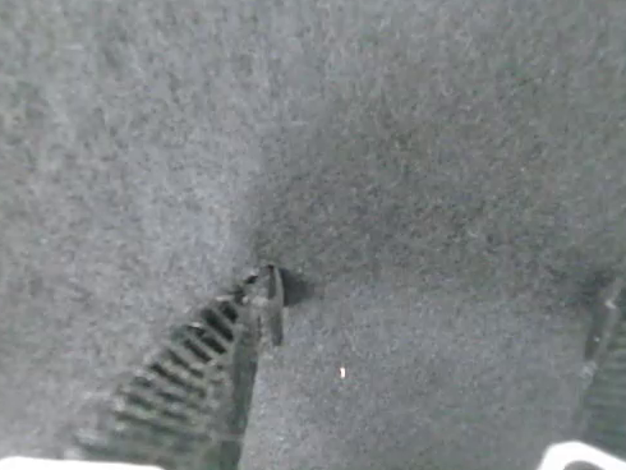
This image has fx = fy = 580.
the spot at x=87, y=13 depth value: 9.9 cm
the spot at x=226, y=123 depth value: 10.7 cm
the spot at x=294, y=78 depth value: 10.3 cm
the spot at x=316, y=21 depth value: 9.9 cm
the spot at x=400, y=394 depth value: 13.4 cm
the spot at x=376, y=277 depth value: 12.1 cm
